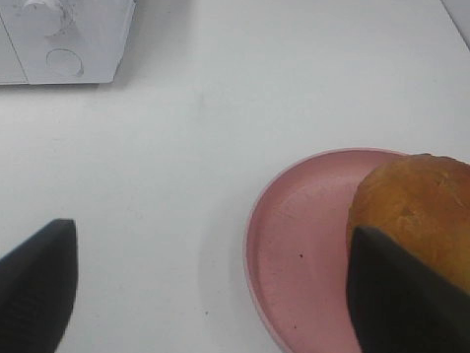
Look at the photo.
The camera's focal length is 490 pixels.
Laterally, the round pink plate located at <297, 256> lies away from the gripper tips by 6.7 cm right.
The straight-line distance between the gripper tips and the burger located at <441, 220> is 21.8 cm.
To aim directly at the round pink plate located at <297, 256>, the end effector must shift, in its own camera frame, down.
